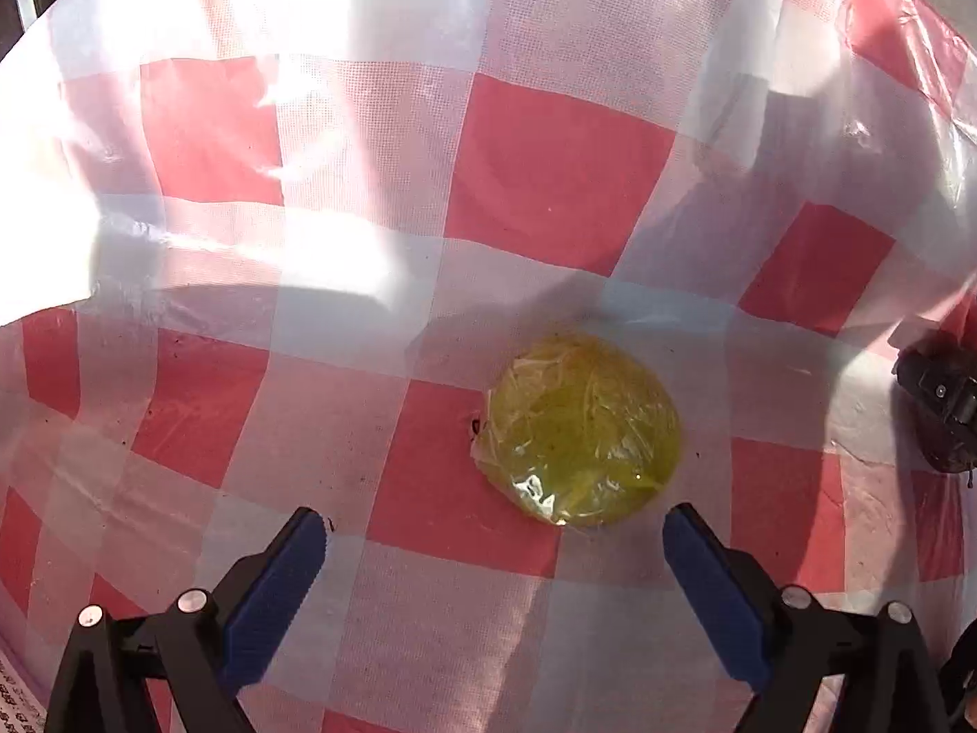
left or right: which way does the yellow-green fruit @ (580, 436) go to reach the red-and-white checked cloth @ (285, 193)? Answer: Left.
Is the yellow-green fruit @ (580, 436) too wide to go between the gripper's fingers at their full opening of 100 millimetres? Answer yes or no. Answer: No.
Up or down: where is the yellow-green fruit @ (580, 436) in the image relative to the red-and-white checked cloth @ (285, 193)? Answer: Down.
